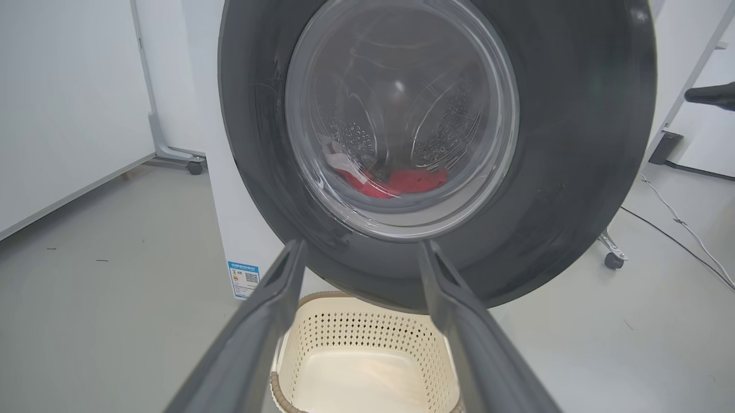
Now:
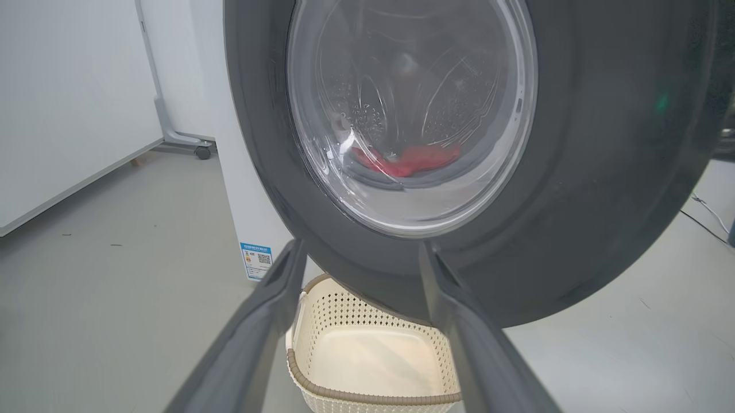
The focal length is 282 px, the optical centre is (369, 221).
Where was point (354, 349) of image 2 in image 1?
[339, 371]
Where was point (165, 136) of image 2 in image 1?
[157, 151]
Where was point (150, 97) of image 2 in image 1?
[144, 112]
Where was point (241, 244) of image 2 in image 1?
[228, 262]
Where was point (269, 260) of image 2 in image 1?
[256, 279]
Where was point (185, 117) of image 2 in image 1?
[179, 133]
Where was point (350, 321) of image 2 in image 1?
[337, 342]
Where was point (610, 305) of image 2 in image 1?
[594, 326]
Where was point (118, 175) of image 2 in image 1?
[107, 189]
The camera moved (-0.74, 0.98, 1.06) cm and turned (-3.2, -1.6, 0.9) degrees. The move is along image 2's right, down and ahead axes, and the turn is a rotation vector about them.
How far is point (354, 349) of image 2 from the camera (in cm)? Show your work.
Match in image 1: (339, 371)
Lens distortion: small
Corrected for the turn = (339, 371) rotated by (3.2, 1.6, -0.9) degrees = (350, 351)
Shift in x = 350 − 354 = -4 px, too small to triangulate
Depth ≈ 55.9 cm
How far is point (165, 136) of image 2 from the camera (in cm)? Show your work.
Match in image 1: (157, 151)
Lens distortion: small
Corrected for the turn = (157, 151) rotated by (3.2, 1.6, -0.9) degrees = (165, 139)
Shift in y = 139 − 136 = 3 px, too small to triangulate
Depth ≈ 119.3 cm
